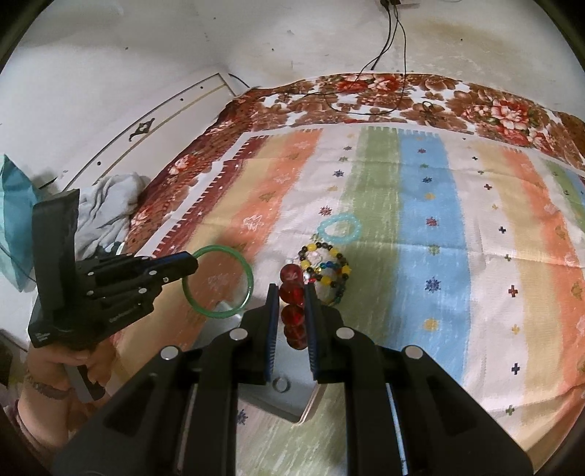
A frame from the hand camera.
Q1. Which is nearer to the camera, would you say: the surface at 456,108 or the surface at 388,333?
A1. the surface at 388,333

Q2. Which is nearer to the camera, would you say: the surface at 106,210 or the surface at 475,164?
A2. the surface at 475,164

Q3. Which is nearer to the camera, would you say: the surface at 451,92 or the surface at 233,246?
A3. the surface at 233,246

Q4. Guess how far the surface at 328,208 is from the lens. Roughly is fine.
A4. around 40 centimetres

